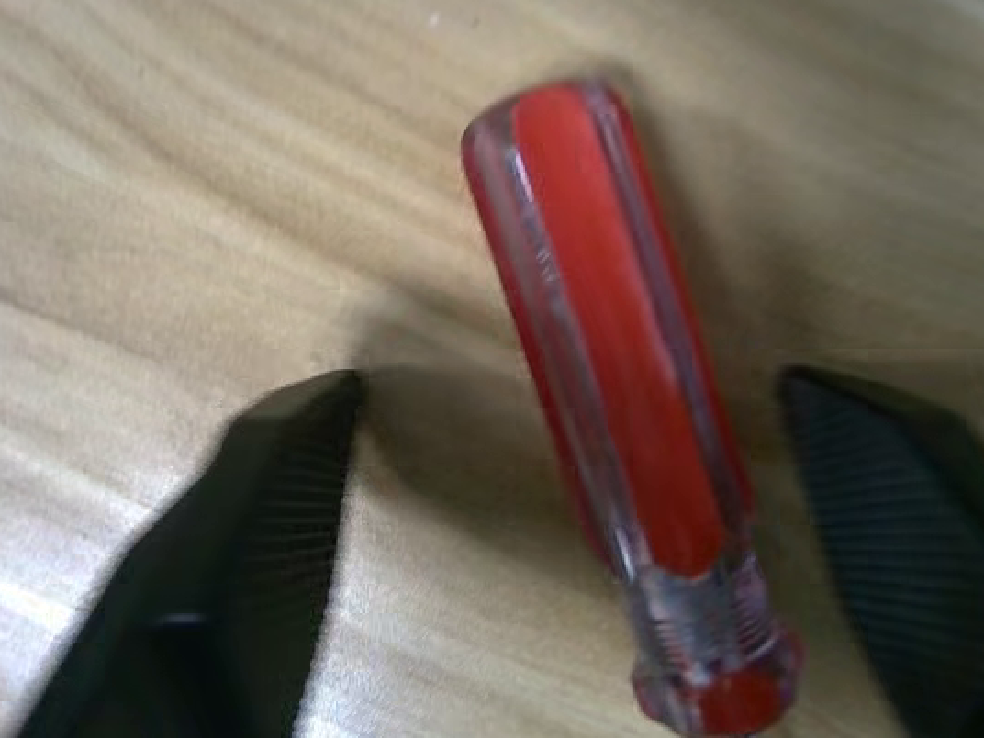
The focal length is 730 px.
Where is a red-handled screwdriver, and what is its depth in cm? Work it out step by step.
Pixel: (608, 357)
Edges: (554, 442), (717, 389)
Size in the image = sqrt((717 - 554)^2 + (442 - 389)^2) = 171 px
True size: about 2.1 cm
Distance from the camera = focal length * true size / size in the image = 730 * 2.1 / 171 = 9.0 cm
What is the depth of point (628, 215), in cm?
8.7
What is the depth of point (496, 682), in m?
0.106
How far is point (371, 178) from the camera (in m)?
0.106
